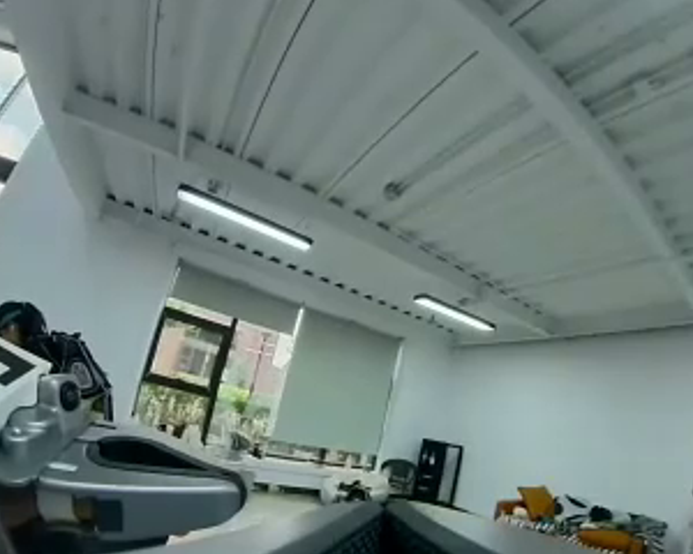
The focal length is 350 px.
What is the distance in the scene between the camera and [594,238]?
2.416 meters

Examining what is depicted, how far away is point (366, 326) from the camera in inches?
208.45

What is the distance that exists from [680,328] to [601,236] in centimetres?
192.7

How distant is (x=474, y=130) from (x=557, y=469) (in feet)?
12.840

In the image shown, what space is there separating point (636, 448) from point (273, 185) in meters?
4.467

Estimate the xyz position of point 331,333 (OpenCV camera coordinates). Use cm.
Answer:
(-22.8, 82.0, 508.1)

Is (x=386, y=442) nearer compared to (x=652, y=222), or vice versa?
(x=652, y=222)

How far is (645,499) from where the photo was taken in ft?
7.711

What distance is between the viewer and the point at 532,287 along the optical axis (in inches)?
135.68

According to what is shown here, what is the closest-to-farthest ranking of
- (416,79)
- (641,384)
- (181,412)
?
(416,79)
(641,384)
(181,412)

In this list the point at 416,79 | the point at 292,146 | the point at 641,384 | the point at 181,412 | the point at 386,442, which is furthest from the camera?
the point at 386,442

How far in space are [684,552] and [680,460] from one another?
1027 millimetres

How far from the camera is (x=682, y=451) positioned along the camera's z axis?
2284 mm

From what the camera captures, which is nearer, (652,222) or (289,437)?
(652,222)

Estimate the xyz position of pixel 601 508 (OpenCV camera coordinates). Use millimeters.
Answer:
(2466, 2208, 2389)

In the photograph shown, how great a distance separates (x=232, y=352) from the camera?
4490mm

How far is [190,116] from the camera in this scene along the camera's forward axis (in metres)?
2.394

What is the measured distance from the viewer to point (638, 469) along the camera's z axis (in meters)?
2.573

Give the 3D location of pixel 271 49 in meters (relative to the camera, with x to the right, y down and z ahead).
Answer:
(-0.418, -1.224, 1.764)

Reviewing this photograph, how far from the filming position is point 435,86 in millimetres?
1732

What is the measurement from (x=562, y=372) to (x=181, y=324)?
4.972 meters

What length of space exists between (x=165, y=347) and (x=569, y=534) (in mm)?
5043

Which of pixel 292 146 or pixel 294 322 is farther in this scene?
pixel 294 322
